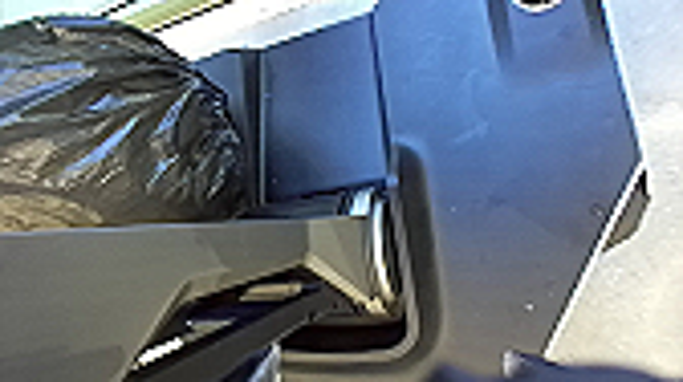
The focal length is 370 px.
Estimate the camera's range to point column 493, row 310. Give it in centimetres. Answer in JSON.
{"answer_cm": 35.1}
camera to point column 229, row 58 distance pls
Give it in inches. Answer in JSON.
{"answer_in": 20.4}
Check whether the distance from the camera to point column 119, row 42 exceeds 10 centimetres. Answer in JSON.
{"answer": true}
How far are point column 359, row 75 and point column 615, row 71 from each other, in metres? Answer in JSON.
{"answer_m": 0.271}
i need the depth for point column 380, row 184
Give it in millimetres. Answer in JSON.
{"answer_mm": 438}
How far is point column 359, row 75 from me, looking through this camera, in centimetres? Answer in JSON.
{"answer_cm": 47.5}
